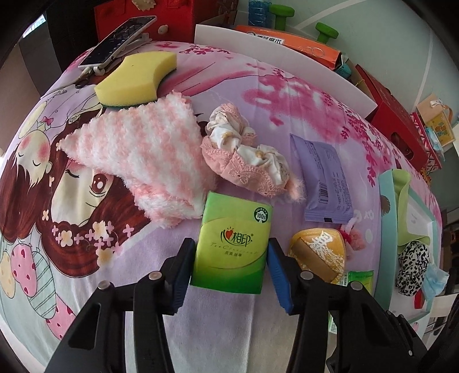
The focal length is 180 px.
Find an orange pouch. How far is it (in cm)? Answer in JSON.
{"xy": [318, 255], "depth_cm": 11.4}
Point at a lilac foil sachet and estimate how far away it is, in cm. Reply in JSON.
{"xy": [324, 181], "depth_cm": 14.6}
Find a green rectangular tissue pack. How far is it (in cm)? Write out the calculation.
Position in the image: (232, 243)
Edge pixels: (224, 292), (241, 198)
Apparent size = sqrt((241 - 224)^2 + (292 - 198)^2) = 96 px
Physical size: about 6.2 cm
Depth = focal length * physical size / apparent size = 180 * 6.2 / 96 = 11.6 cm
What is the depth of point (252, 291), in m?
0.10
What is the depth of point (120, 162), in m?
0.11
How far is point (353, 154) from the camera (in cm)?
20.4
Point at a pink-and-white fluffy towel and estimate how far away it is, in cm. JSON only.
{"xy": [143, 151], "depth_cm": 11.6}
